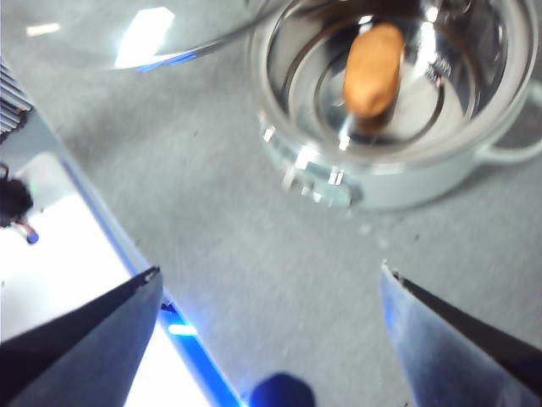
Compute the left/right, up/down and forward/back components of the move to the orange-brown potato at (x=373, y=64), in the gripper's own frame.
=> 8.8 cm to the right, 6.4 cm up, 25.5 cm forward
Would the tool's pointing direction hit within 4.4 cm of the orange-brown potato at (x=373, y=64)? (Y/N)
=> N
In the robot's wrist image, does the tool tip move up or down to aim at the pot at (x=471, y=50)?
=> up
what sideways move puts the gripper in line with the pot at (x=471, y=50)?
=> 18.5 cm to the right
